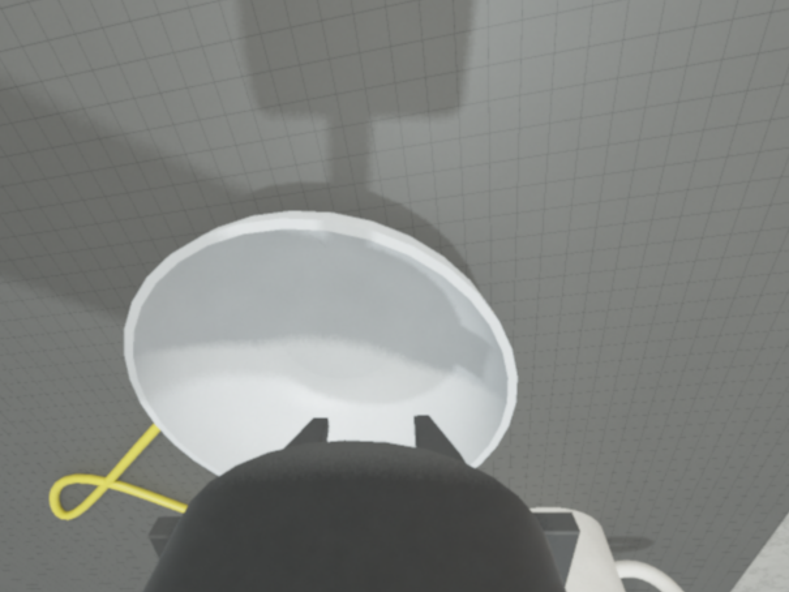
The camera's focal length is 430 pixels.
Query: Estimate how far the bowl located at (314, 340) sits to the left or right of the gripper tips. No need to be exact. Use a full sentence.
Result: The lateral offset of the bowl located at (314, 340) from the gripper fingertips is 3 cm left.
Query: how to center the jaws on the point at (744, 162)? left or right, up or down, how much
No need to be exact. Use a full sentence.
Result: To point right at the point at (744, 162), I need to shift 13 cm right and 8 cm up.
Query: Do you know how far the fingertips are from the point at (333, 55)? No need to be exact. Use a full sentence.
Result: The gap between the jaw tips and the point at (333, 55) is about 12 cm.
Query: relative position of the point at (775, 453) wrt fingertips in gripper coords
No need to be exact. Use a full sentence.
Result: Relative to the jaws and in their own frame, the point at (775, 453) is 22 cm right, 8 cm down and 7 cm forward.
